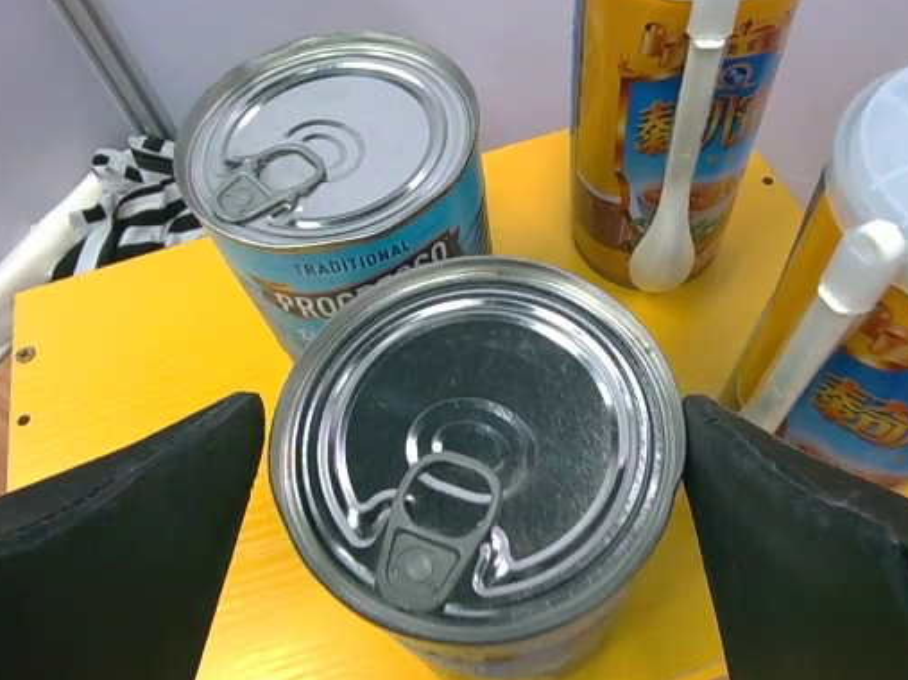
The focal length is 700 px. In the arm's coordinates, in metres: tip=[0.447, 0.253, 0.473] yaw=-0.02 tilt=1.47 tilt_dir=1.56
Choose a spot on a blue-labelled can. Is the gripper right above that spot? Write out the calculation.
Blue-labelled can: pixel (334, 192)
Going straight down, the gripper lands at: (467, 412)
Offset right in the picture ≈ -0.037 m
Offset up in the picture ≈ 0.065 m
Picture right, in the arm's axes = (cos(yaw), sin(yaw)) = (cos(-0.02), sin(-0.02)) = (1.000, -0.020)
Picture up, in the arm's axes = (-sin(yaw), cos(yaw)) = (0.020, 1.000)
Move = offset right × picture right + offset up × picture up = -0.037 × (1.000, -0.020) + 0.065 × (0.020, 1.000) = (-0.036, 0.066) m
New position = tip + move = (0.447, 0.253) + (-0.036, 0.066) = (0.411, 0.319) m
Length of the move = √((-0.036)² + 0.066²) = 0.075 m
Lined up (within 0.02 m)? 0.075 ≥ 0.02, so no
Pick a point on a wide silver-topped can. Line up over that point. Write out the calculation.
Wide silver-topped can: pixel (477, 453)
Going straight down, the gripper lands at: (467, 412)
Offset right in the picture ≈ 0.002 m
Offset up in the picture ≈ -0.010 m
Picture right, in the arm's axes = (cos(yaw), sin(yaw)) = (cos(-0.02), sin(-0.02)) = (1.000, -0.020)
Picture up, in the arm's axes = (-sin(yaw), cos(yaw)) = (0.020, 1.000)
Move = offset right × picture right + offset up × picture up = 0.002 × (1.000, -0.020) + (-0.010) × (0.020, 1.000) = (0.002, -0.010) m
New position = tip + move = (0.447, 0.253) + (0.002, -0.010) = (0.449, 0.243) m
Length of the move = √(0.002² + (-0.010)²) = 0.010 m
Lined up before moving (within 0.02 m)? 0.010 < 0.02, so yes
